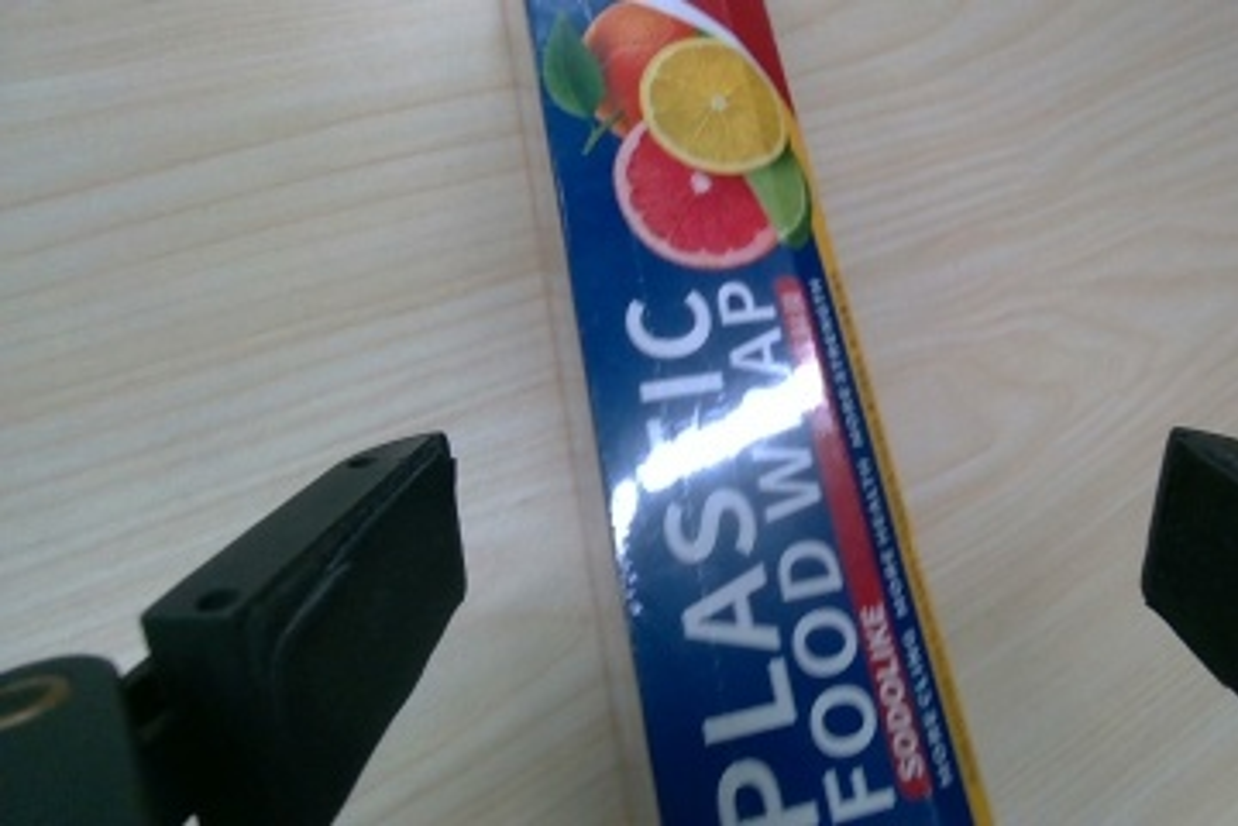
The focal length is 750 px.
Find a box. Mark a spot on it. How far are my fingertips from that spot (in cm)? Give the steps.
Where the fingertips would meet: pixel (793, 463), depth ≈ 11.4 cm
Box: pixel (802, 714), depth ≈ 10.7 cm
Ahead = object depth - fingertip depth = 10.7 - 11.4 = -0.7 cm
Right of the fingertips ≈ 0.1 cm
Down from the fingertips ≈ 3.6 cm
Distance = sqrt(ahead^2 + right^2 + down^2) = sqrt((-0.7)^2 + 0.1^2 + 3.6^2) = 3.7 cm
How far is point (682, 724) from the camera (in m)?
0.10
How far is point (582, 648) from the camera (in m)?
0.15
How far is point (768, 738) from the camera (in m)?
0.11
